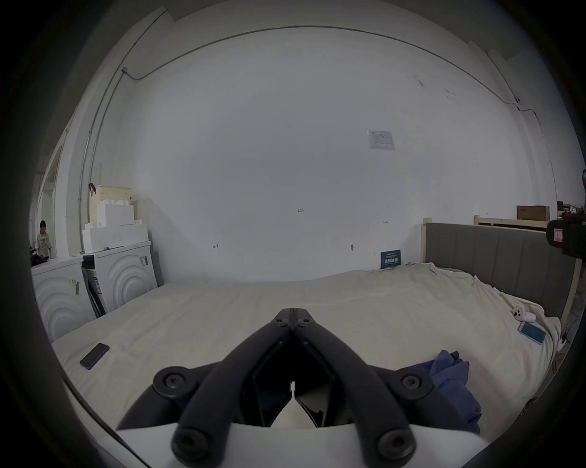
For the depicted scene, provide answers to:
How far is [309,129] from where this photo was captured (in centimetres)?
110.0

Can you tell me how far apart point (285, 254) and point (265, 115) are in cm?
104.6

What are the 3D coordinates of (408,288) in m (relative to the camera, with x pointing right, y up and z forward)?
(0.580, -0.272, 0.723)

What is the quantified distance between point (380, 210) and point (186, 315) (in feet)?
4.414

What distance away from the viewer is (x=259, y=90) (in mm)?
1070

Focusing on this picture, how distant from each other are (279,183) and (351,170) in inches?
20.24

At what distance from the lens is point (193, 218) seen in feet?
3.895

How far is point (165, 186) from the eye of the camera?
1.172 m

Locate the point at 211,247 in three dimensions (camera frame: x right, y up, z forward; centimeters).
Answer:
(-61.2, -9.7, 120.0)

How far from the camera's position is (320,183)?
1.137m

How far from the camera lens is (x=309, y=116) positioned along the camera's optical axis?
1.088m

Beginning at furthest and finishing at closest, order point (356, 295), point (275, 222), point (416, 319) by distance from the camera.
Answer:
point (275, 222) → point (356, 295) → point (416, 319)

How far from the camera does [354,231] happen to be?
1.158 metres

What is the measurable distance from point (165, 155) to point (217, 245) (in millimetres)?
967

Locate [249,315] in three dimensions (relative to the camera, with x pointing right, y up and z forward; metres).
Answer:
(-0.192, -0.351, 0.681)

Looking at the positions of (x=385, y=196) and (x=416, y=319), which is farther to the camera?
(x=385, y=196)

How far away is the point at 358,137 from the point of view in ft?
3.586

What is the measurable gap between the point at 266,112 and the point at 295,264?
1.159m

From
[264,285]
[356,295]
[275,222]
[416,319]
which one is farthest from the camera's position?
[275,222]

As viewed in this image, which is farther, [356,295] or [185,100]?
[185,100]

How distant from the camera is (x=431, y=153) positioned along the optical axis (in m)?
1.068

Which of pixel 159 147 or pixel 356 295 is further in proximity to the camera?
pixel 159 147

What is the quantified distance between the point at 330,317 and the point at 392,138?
52.47 inches
